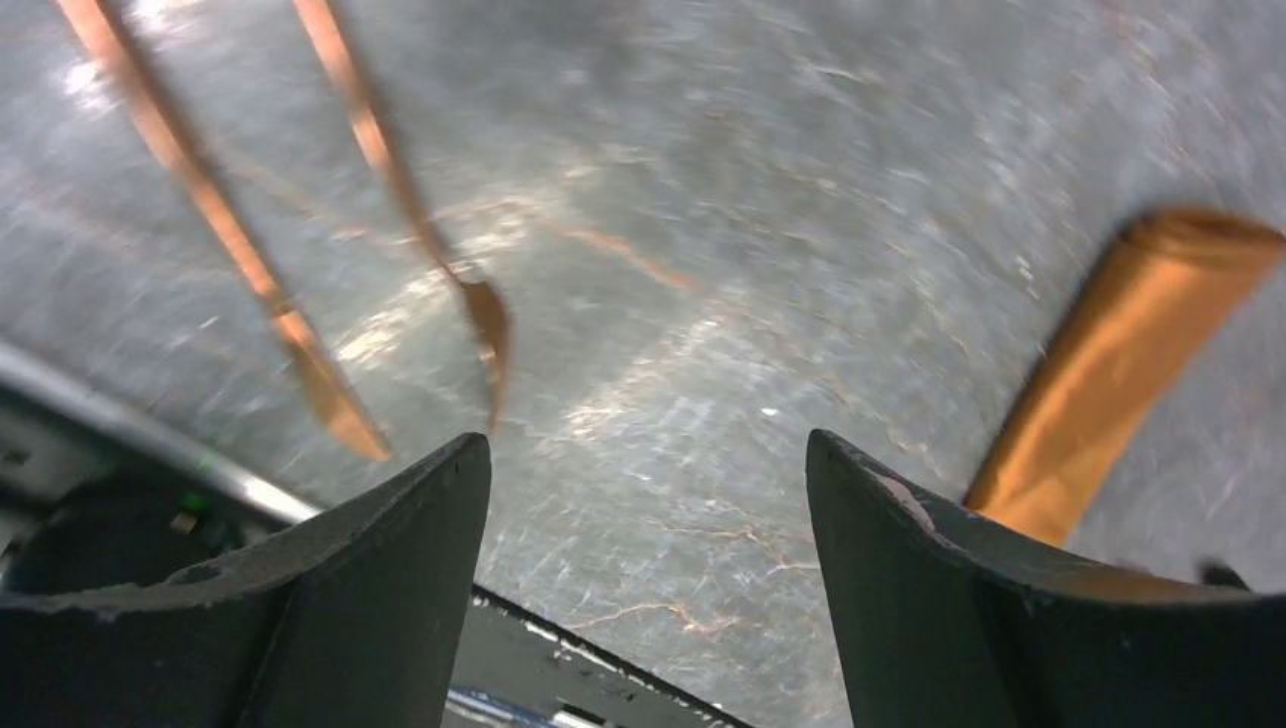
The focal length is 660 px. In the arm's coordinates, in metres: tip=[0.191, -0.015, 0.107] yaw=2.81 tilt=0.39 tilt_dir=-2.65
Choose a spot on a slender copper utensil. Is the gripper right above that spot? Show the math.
Slender copper utensil: pixel (122, 59)
Going straight down, the gripper lands at: (567, 260)
Offset right in the picture ≈ -0.109 m
Offset up in the picture ≈ 0.070 m
Picture right, in the arm's axes = (cos(yaw), sin(yaw)) = (cos(2.81), sin(2.81)) = (-0.946, 0.326)
Picture up, in the arm's axes = (-sin(yaw), cos(yaw)) = (-0.326, -0.946)
Move = offset right × picture right + offset up × picture up = -0.109 × (-0.946, 0.326) + 0.070 × (-0.326, -0.946) = (0.080, -0.102) m
Goal = tip + move = (0.191, -0.015) + (0.080, -0.102) = (0.271, -0.117) m
Length of the move = √(0.080² + (-0.102)²) = 0.130 m
Lined up (within 0.02 m)? 0.130 ≥ 0.02, so no
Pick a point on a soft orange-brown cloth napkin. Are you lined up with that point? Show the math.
Soft orange-brown cloth napkin: pixel (1185, 264)
Going straight down, the gripper lands at: (567, 260)
Offset right in the picture ≈ 0.263 m
Offset up in the picture ≈ -0.024 m
Picture right, in the arm's axes = (cos(yaw), sin(yaw)) = (cos(2.81), sin(2.81)) = (-0.946, 0.326)
Picture up, in the arm's axes = (-sin(yaw), cos(yaw)) = (-0.326, -0.946)
Move = offset right × picture right + offset up × picture up = 0.263 × (-0.946, 0.326) + (-0.024) × (-0.326, -0.946) = (-0.241, 0.108) m
Goal = tip + move = (0.191, -0.015) + (-0.241, 0.108) = (-0.050, 0.093) m
Length of the move = √((-0.241)² + 0.108²) = 0.264 m
Lined up (within 0.02 m)? 0.264 ≥ 0.02, so no
